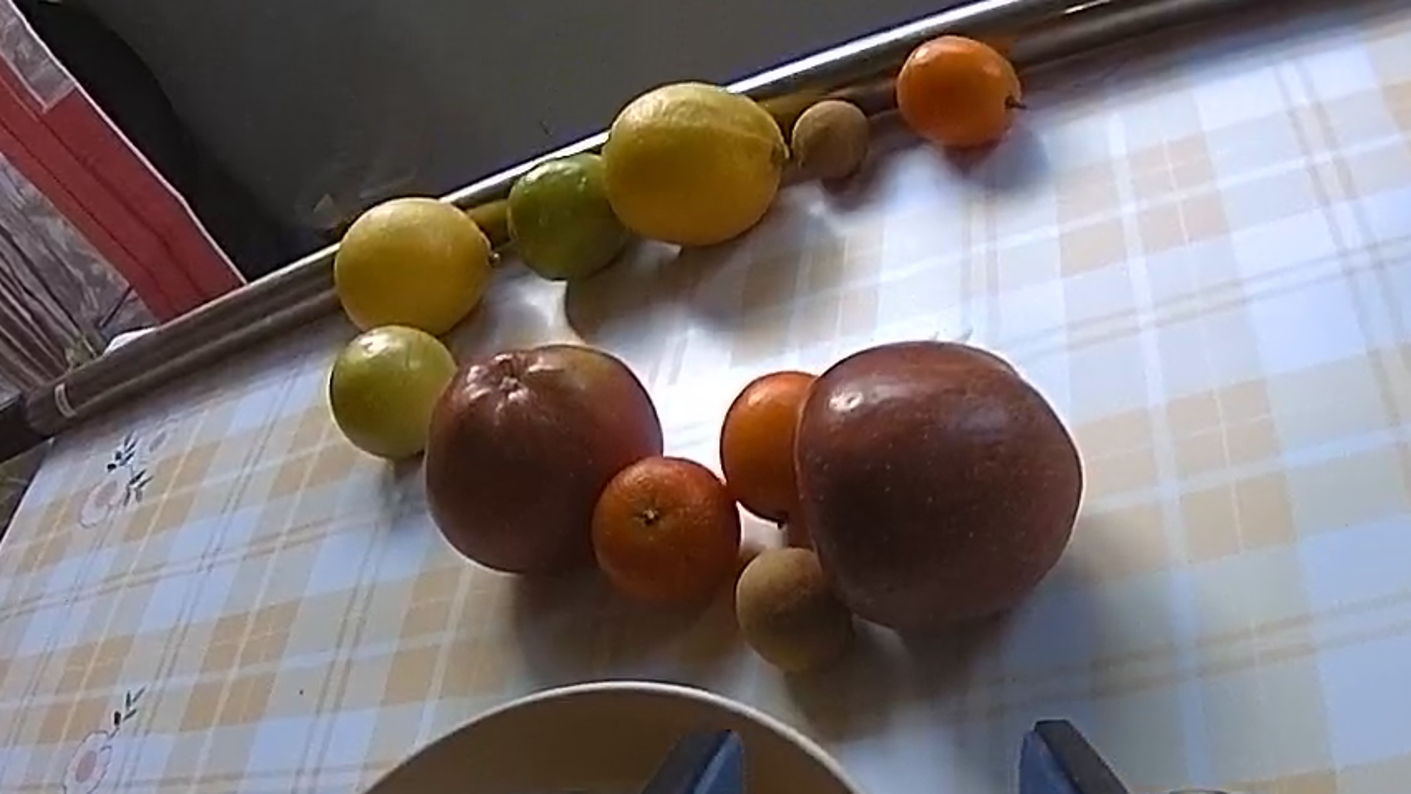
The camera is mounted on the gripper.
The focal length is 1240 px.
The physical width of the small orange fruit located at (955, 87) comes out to 3.9 cm.
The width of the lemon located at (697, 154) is 6.0 cm.
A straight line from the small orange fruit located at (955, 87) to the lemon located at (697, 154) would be 8.7 cm long.
